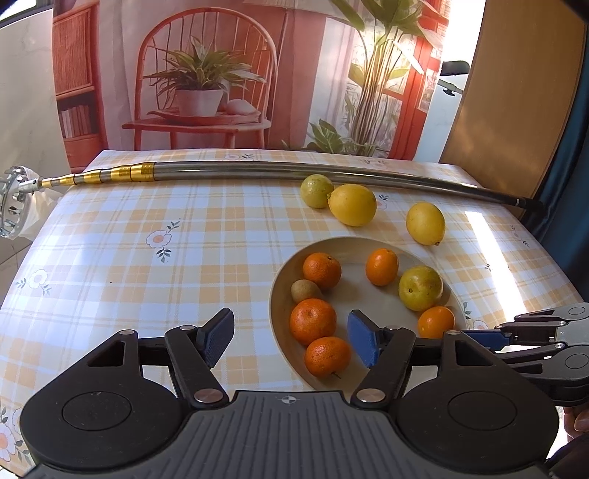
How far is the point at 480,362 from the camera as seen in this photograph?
0.225ft

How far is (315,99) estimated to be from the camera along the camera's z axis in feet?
2.370

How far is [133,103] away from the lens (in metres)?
0.644

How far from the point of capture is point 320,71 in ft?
2.166

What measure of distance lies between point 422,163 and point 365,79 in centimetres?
31.1

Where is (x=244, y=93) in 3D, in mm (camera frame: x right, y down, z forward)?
(-129, -443, 688)

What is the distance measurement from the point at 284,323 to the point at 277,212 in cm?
18.3

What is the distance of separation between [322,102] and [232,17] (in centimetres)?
36.8

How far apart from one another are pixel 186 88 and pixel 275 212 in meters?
0.570

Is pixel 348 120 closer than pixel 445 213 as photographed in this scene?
No

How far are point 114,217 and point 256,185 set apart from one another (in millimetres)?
214

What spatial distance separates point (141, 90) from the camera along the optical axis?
622 millimetres

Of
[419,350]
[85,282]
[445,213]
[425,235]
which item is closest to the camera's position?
[419,350]

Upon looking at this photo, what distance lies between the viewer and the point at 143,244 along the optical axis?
28.9cm

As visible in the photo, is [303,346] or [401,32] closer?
[303,346]

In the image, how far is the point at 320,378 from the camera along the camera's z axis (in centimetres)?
19.2

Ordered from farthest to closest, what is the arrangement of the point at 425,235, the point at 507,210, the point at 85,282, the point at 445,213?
1. the point at 507,210
2. the point at 445,213
3. the point at 425,235
4. the point at 85,282

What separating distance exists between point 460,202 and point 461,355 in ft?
1.673

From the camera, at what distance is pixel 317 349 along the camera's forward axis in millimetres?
189

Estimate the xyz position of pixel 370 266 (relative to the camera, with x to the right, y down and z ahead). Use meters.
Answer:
(0.082, 0.018, 0.274)

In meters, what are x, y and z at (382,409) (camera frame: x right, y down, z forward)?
(0.022, 0.039, 0.056)

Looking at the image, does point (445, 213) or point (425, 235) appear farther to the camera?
point (445, 213)

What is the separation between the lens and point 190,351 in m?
0.081
